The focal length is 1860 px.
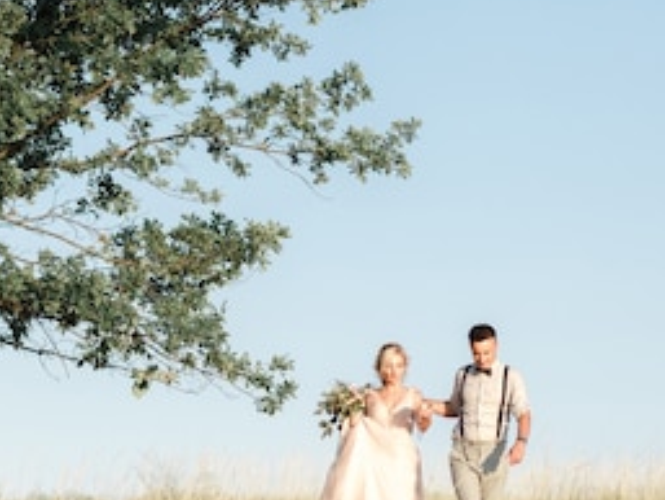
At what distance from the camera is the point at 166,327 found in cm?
2282

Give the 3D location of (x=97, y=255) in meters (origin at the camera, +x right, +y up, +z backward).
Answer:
(-2.91, -0.06, -22.92)

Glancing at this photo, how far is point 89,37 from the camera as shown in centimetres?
2316

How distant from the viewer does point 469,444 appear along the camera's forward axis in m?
17.6

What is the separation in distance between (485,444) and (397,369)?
1.28 m

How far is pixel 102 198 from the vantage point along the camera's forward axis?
2390cm

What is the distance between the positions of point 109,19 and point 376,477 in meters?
7.62

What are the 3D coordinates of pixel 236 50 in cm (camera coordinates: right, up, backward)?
(-124, 258, -2426)

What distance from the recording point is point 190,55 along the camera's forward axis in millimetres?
22943

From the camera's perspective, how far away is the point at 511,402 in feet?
57.7

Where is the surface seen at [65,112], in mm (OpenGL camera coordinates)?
(-3333, 1716, -23264)

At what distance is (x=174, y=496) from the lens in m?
21.3

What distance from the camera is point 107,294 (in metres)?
22.3

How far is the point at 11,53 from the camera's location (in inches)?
915
